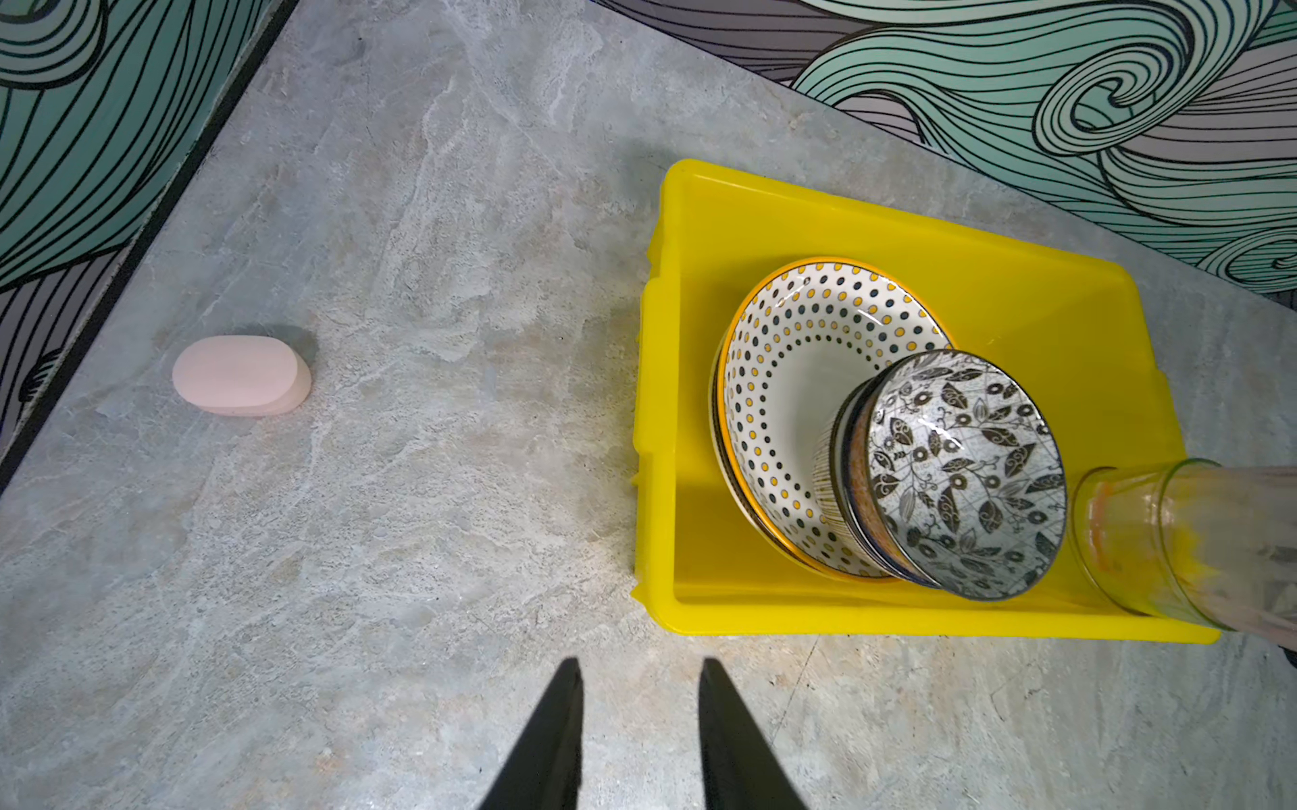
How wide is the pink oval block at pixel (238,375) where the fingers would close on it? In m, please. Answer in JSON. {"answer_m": 0.044}
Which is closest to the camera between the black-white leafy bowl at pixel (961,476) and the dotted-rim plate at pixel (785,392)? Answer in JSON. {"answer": "black-white leafy bowl"}
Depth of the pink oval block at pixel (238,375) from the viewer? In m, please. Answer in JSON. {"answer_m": 0.252}
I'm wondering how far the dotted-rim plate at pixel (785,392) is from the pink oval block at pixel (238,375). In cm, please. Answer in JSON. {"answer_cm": 33.0}
